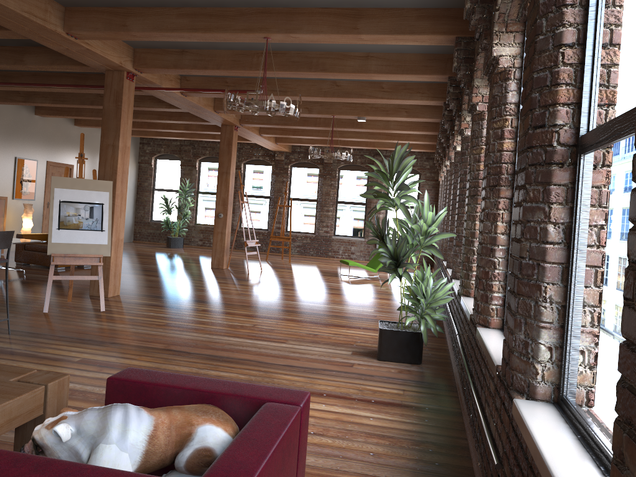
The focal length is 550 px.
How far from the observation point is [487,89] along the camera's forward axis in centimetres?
503

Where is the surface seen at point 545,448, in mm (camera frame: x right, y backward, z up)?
(704, -1706, -729)

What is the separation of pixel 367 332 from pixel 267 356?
5.64 feet

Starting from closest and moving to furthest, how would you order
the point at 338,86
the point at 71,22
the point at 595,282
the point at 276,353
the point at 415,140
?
the point at 595,282 → the point at 276,353 → the point at 71,22 → the point at 338,86 → the point at 415,140

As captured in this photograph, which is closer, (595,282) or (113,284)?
(595,282)

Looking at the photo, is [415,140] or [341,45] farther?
[415,140]

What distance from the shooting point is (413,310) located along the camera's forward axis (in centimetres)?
511

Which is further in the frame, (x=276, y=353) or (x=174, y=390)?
(x=276, y=353)

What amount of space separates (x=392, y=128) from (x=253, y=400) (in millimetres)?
9411

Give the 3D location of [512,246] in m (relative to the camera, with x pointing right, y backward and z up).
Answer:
(0.88, -2.48, -0.15)

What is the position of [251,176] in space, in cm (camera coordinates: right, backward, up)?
(-203, -1692, 114)

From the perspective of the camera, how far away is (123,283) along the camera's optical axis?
8.80 metres

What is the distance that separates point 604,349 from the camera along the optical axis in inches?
67.0

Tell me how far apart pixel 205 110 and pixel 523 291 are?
872cm

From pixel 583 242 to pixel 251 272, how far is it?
982cm

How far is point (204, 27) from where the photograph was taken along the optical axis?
18.6 feet

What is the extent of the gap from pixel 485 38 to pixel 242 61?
12.8 feet

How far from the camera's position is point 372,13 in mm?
5354

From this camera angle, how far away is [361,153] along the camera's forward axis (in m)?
16.1

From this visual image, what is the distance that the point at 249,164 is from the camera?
1693 centimetres

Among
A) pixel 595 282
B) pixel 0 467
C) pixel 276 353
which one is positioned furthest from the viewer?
pixel 276 353

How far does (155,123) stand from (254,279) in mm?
5552

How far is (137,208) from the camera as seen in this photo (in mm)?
17415
